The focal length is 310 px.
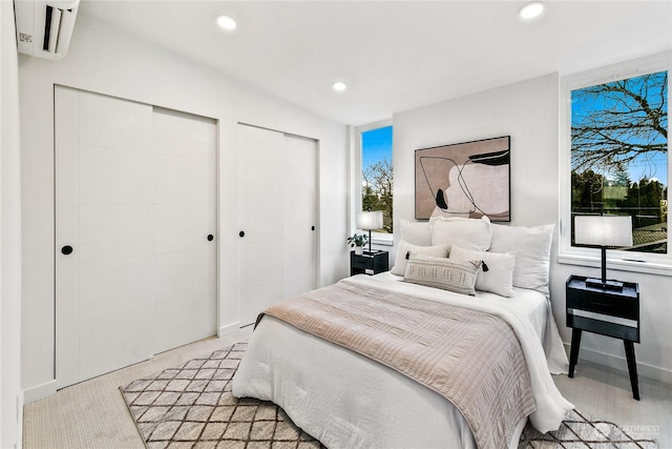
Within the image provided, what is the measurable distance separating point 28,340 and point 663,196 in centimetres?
457

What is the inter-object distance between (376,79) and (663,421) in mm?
3160

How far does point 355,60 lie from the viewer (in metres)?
2.63

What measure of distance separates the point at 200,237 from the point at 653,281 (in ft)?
12.1

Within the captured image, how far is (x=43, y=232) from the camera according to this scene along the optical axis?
204 cm

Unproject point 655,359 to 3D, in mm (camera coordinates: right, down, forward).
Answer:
(2359, 992, 2320)

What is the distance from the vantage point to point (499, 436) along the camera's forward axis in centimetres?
133

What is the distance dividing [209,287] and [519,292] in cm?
270

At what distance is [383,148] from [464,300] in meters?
2.63

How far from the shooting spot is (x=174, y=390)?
7.06ft

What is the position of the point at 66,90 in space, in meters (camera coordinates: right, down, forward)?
(-1.83, -0.91, 2.14)

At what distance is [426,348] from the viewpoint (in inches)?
58.8

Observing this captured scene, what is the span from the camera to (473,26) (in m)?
2.14

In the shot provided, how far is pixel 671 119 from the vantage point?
7.73 ft

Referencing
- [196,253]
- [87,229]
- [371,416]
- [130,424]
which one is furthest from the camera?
[196,253]

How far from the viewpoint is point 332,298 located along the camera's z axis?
7.26ft

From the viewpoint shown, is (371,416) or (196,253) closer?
(371,416)

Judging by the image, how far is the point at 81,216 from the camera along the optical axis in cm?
222

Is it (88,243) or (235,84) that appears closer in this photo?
(88,243)

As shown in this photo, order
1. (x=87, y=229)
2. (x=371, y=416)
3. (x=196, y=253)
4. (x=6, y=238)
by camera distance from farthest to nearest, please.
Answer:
(x=196, y=253) → (x=87, y=229) → (x=371, y=416) → (x=6, y=238)

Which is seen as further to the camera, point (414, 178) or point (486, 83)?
point (414, 178)

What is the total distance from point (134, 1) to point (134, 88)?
24.3 inches

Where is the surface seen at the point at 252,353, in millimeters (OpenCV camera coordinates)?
(-536, 829, 2020)
